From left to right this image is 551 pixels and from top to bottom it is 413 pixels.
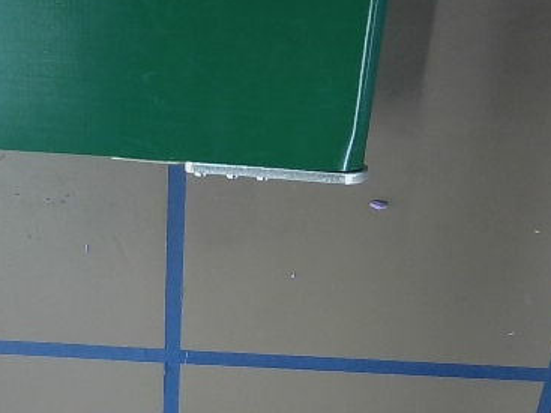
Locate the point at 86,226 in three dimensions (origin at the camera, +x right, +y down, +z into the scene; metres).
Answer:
(-0.108, 0.011, 0.392)

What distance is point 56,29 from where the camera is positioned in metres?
0.283

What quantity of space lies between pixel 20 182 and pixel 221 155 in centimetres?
14.3

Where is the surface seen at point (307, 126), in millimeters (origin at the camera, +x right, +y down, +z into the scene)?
(13, -34, 300)

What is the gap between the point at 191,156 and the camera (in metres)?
0.301

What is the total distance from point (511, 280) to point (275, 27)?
0.726 feet

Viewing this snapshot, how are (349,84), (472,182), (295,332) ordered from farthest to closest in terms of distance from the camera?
1. (295,332)
2. (472,182)
3. (349,84)

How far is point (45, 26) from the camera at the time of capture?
11.10 inches

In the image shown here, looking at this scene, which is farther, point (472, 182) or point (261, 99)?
point (472, 182)

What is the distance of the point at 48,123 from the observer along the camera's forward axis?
29.4 centimetres

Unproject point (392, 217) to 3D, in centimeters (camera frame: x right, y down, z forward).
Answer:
(6.6, 0.6, 39.6)

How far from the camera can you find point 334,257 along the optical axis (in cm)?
40.5

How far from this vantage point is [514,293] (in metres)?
0.417

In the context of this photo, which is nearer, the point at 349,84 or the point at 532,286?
the point at 349,84

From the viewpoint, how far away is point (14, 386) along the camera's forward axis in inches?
17.00

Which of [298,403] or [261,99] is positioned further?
[298,403]

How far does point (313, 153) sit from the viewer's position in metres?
0.304

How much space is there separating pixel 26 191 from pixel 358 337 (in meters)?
0.214

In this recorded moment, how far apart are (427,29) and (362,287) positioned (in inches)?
5.92

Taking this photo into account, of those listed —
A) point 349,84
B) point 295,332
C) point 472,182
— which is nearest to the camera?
point 349,84

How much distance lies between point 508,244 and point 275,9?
207 mm

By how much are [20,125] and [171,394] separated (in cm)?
21.5

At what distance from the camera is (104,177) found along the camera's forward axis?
381 mm
